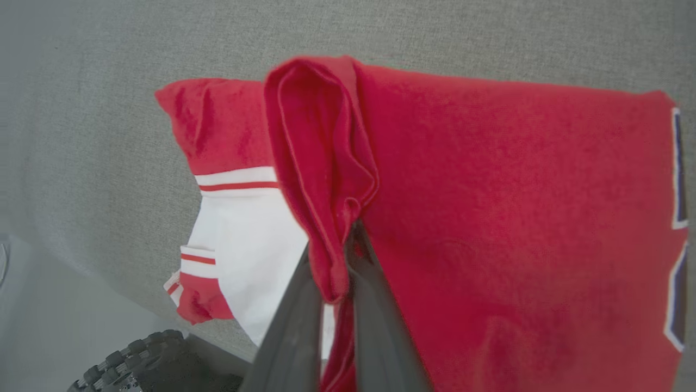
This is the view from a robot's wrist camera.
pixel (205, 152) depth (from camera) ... 6 inches.
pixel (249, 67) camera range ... 7 inches.
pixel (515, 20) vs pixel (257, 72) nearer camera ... Pixel (515, 20).
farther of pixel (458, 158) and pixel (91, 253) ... Pixel (91, 253).
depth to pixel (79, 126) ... 9 inches.
